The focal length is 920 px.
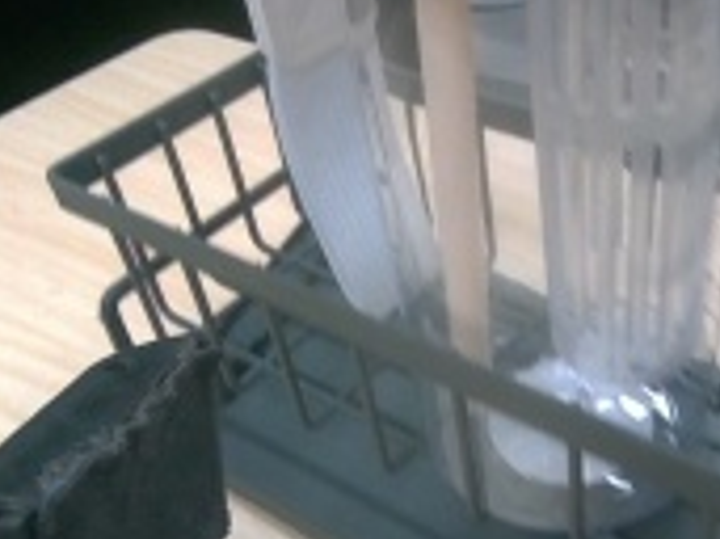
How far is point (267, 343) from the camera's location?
301 mm

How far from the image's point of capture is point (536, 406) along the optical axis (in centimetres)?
16.4

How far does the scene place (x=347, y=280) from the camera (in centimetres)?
20.4

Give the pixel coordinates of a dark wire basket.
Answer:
[604, 448]

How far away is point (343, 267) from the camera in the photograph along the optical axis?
202mm

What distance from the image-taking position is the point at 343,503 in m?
0.260

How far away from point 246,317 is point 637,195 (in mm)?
177

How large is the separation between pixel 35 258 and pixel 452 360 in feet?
0.912

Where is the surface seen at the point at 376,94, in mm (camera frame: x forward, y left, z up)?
(175, -4, 33)

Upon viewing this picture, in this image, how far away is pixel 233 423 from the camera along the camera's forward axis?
29.1 cm

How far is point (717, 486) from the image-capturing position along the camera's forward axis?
5.54 inches

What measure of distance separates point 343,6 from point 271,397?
149mm

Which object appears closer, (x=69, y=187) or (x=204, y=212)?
(x=69, y=187)

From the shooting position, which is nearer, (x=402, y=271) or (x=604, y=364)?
(x=604, y=364)

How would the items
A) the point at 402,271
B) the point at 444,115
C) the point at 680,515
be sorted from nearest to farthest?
1. the point at 444,115
2. the point at 402,271
3. the point at 680,515

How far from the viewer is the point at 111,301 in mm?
284

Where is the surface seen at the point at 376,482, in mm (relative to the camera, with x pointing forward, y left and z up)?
(260, -6, -61)

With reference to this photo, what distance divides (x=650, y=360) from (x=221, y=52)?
1.387 feet
